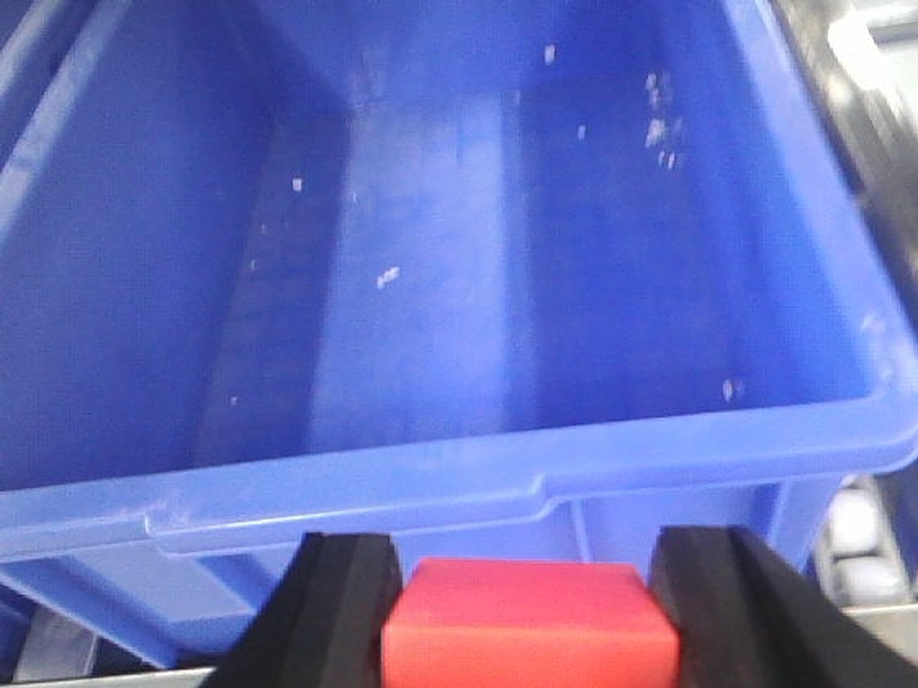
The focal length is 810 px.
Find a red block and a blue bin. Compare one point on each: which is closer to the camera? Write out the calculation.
Red block: pixel (529, 672), depth ≈ 8.7 cm
Blue bin: pixel (511, 277), depth ≈ 52.7 cm
Depths: 8.7 < 52.7
Answer: red block
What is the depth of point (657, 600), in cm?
9.8
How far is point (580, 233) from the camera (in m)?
0.543
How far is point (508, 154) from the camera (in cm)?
60.5
